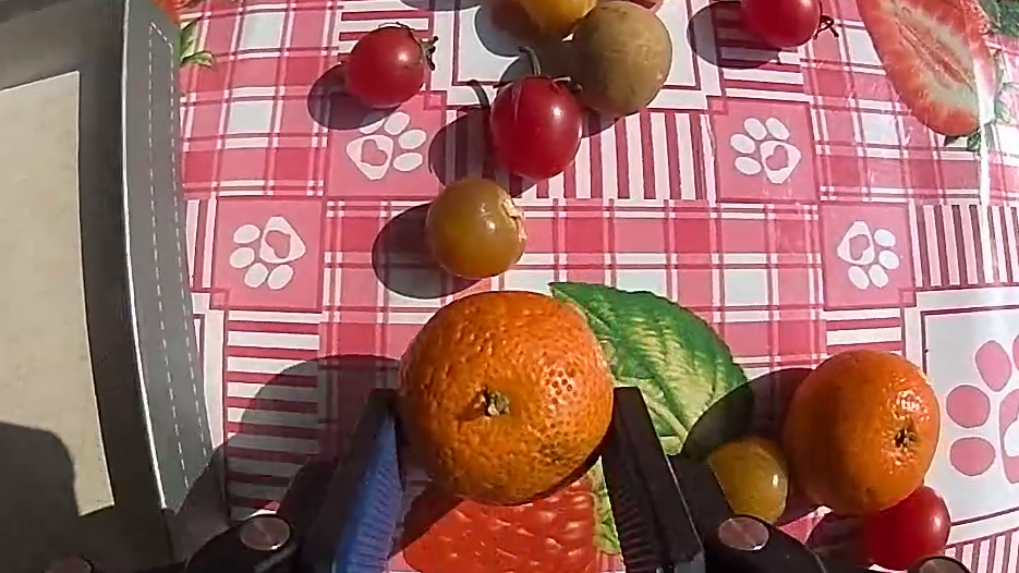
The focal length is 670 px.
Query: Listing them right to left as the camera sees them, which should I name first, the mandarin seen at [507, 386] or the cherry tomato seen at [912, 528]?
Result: the cherry tomato
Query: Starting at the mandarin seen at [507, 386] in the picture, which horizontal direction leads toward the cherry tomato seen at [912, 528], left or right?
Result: right
